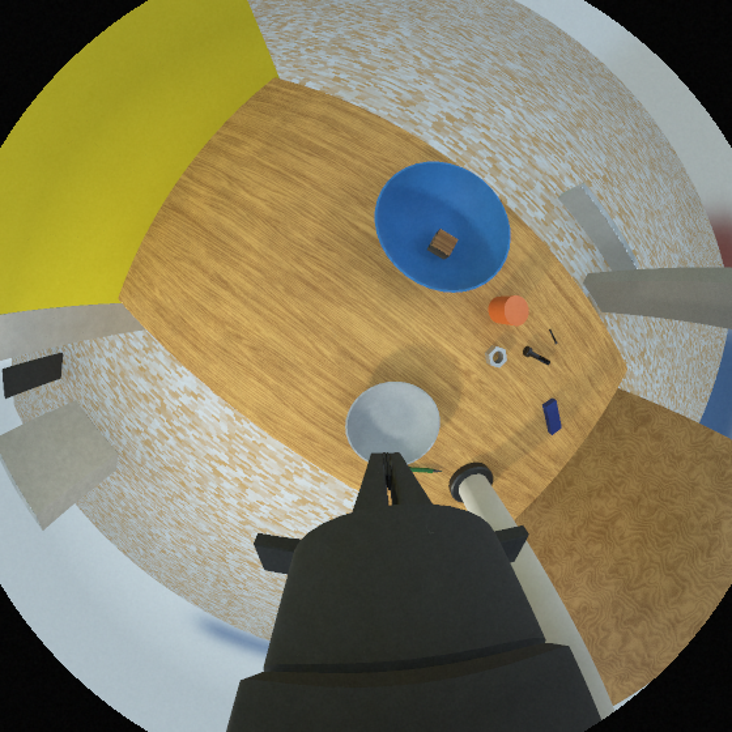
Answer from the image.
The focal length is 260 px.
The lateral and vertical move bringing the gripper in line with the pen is 4 in to the right and 8 in down.
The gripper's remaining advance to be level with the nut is 11 in.
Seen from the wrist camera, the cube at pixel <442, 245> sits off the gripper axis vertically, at 7 in up.
